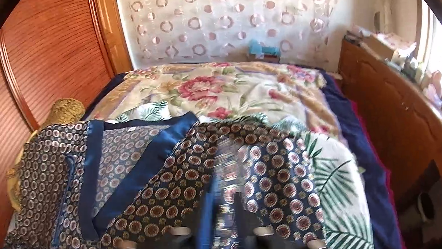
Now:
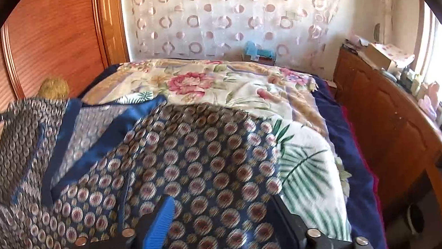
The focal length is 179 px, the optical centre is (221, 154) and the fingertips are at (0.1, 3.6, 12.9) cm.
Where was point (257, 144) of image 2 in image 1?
[297, 162]
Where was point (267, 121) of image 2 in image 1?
[300, 138]
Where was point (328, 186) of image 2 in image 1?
[354, 194]
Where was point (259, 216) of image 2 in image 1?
[305, 227]
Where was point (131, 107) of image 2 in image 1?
[163, 129]
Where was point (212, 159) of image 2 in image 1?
[260, 178]
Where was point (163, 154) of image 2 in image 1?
[211, 177]
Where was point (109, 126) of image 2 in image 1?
[143, 151]
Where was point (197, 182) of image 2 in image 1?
[251, 202]
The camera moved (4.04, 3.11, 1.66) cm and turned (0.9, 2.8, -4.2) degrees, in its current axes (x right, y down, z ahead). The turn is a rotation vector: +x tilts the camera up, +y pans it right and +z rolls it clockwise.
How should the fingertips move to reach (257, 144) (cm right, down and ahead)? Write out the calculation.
Same point in image 1: (297, 162)
Lens distortion: too large to triangulate
Depth ~ 19.2 cm
Right of the camera = (x - centre x) * depth / focal length = (257 - 221) * 19.2 / 179 = 3.9 cm
Down from the camera = (y - centre y) * depth / focal length = (144 - 154) * 19.2 / 179 = -1.1 cm
Offset = (right, down, depth) - fingertips = (3.9, -1.1, 19.2) - (0.1, 3.6, 12.9) = (3.8, -4.7, 6.3) cm
Between the fingers? no
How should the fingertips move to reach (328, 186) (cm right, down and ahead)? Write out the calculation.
Same point in image 1: (354, 194)
Lens distortion: too large to triangulate
Depth ~ 17.1 cm
Right of the camera ~ 11.9 cm
Down from the camera ~ 3.6 cm
Offset = (right, down, depth) - fingertips = (11.9, 3.6, 17.1) - (0.1, 3.6, 12.9) = (11.8, 0.0, 4.2) cm
Between the fingers? no
